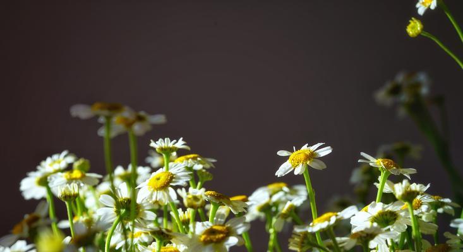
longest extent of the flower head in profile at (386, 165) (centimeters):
2
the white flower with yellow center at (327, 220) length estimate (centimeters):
2
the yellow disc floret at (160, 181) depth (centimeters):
25
